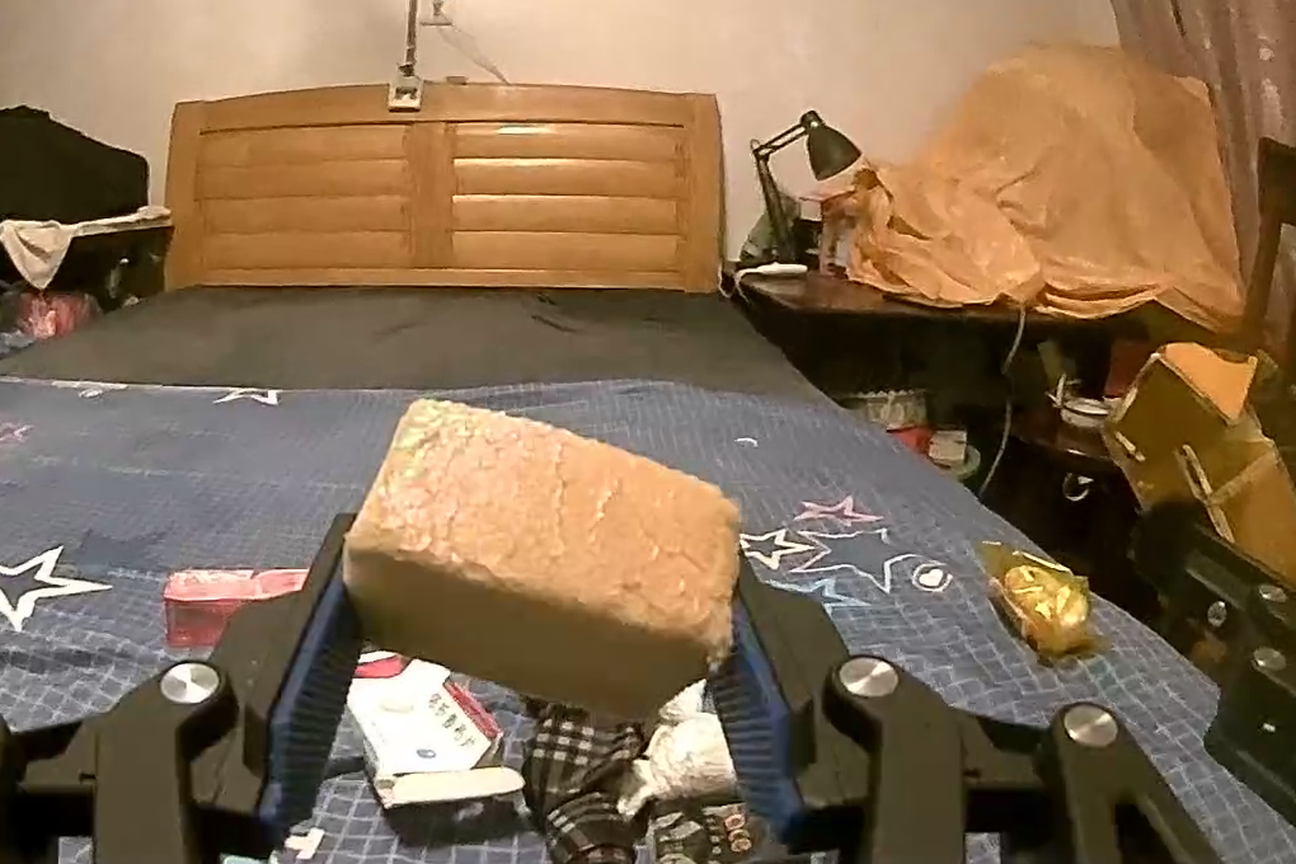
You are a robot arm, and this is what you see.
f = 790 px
> Which way must the gold wrapper move to reach the tan sponge, left or right?
Left
> Using the gold wrapper as the baseline, is the tan sponge farther from the camera or closer to it?
Closer
> Is the tan sponge too wide for the jaws at an opening of 9 cm?
No
